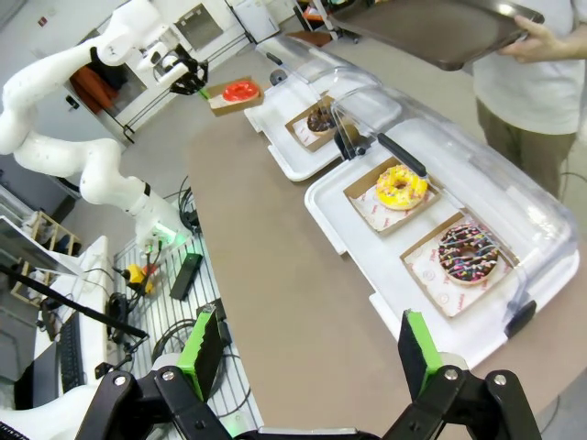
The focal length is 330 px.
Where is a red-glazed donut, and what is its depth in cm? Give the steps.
Pixel: (243, 91)
Edges: (222, 94), (258, 88)
Apparent size = sqrt((258 - 222)^2 + (94 - 88)^2) = 36 px
Real size: about 9.3 cm
Distance from the camera = focal length * real size / apparent size = 330 * 9.3 / 36 = 85.3 cm
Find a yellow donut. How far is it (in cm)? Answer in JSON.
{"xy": [400, 190], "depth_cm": 56.3}
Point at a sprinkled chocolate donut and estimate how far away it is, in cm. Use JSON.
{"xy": [468, 254], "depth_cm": 43.6}
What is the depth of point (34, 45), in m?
2.271
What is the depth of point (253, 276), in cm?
65.7
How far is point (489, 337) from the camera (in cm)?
37.9
